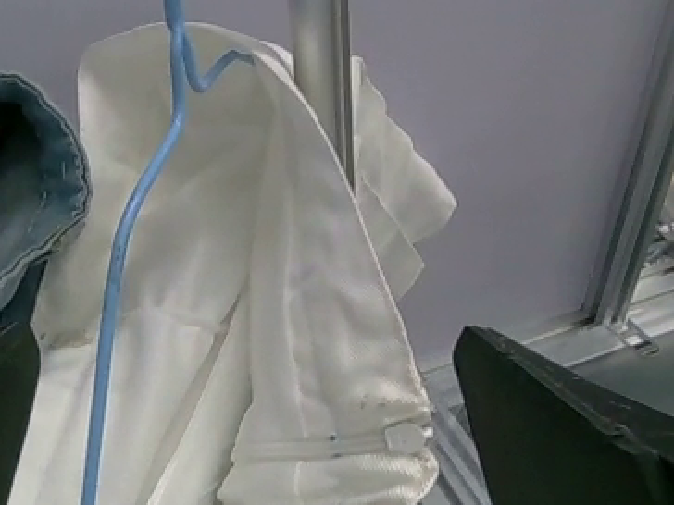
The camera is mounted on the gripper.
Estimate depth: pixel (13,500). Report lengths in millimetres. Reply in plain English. That's 195 millimetres.
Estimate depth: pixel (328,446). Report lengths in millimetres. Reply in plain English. That's 212 millimetres.
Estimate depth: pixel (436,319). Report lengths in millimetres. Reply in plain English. That's 681 millimetres.
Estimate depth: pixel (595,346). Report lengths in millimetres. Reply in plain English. That's 729 millimetres.
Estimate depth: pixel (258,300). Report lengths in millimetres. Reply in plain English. That's 256 millimetres.
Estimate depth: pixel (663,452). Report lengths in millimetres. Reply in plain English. That's 89 millimetres.
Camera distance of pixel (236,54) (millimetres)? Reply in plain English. Its depth is about 244 millimetres.
